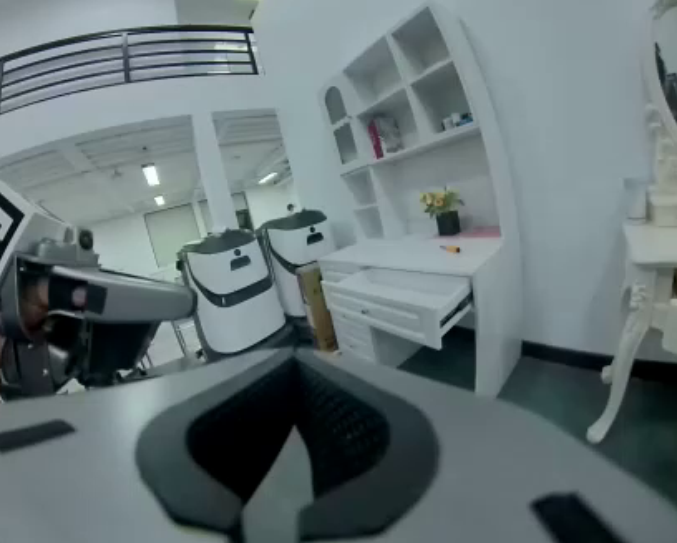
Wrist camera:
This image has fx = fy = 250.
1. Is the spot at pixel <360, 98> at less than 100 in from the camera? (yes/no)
Yes
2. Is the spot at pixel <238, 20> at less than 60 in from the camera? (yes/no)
No
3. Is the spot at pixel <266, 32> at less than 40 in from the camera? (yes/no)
No
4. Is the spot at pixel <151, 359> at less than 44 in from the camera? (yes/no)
No
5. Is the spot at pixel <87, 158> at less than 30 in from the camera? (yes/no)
No
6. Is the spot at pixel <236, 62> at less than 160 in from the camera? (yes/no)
Yes
